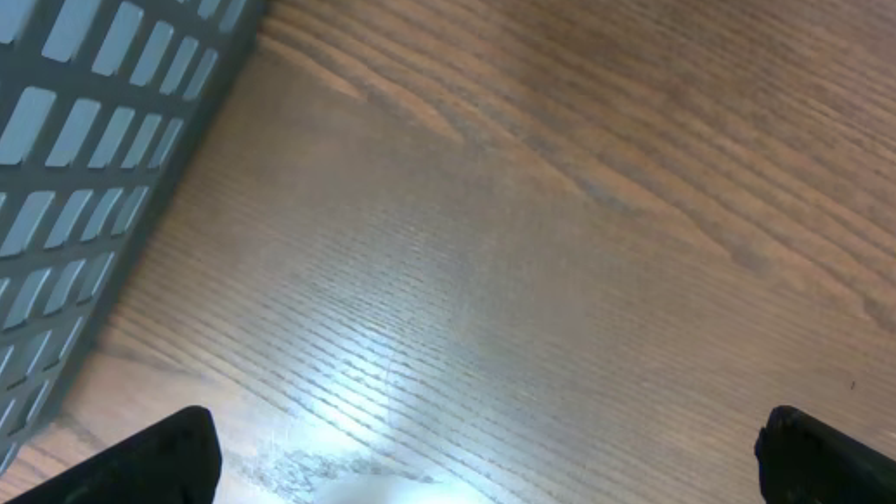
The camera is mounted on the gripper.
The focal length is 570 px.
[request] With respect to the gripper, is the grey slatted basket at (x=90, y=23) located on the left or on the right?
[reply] left
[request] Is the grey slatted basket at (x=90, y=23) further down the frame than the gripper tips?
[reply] no
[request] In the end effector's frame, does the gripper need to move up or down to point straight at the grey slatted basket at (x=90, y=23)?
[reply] up
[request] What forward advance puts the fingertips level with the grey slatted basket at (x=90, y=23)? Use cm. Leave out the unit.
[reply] 11.8
